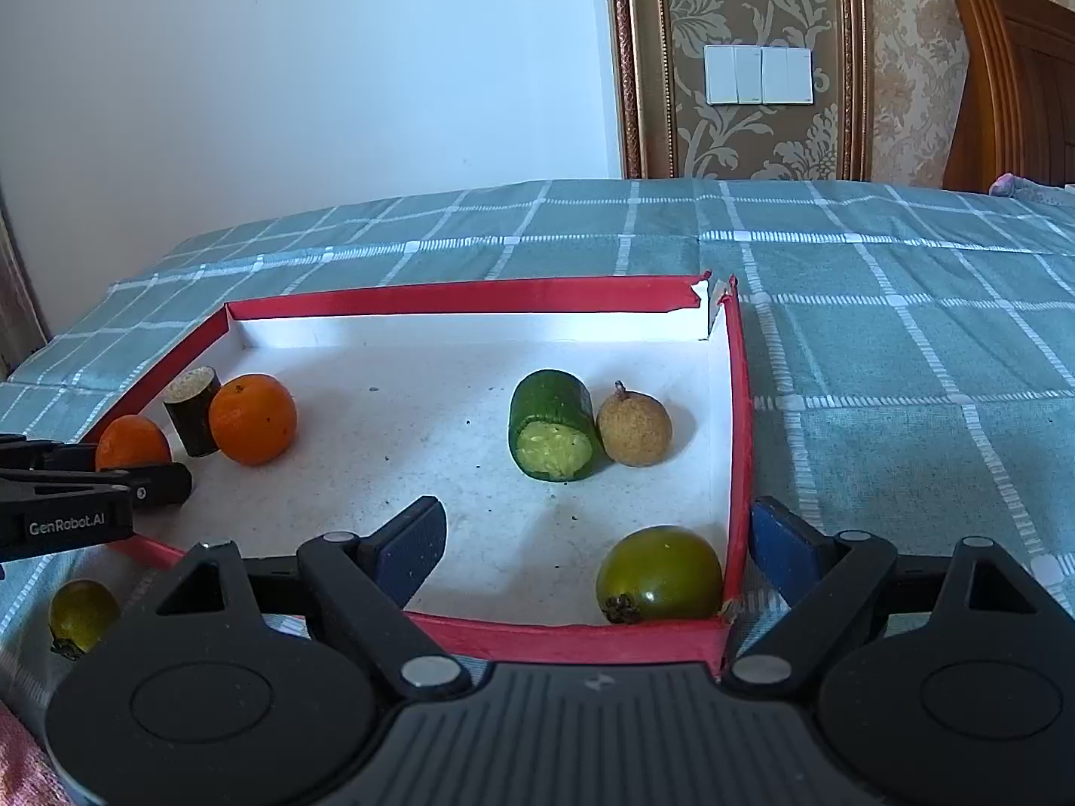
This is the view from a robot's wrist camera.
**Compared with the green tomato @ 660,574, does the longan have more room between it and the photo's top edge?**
No.

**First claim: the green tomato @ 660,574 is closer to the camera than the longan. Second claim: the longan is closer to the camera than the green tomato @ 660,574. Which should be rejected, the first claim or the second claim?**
The second claim.

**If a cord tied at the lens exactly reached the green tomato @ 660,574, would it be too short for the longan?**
Yes.

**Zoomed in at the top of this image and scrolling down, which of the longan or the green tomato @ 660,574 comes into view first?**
The longan.

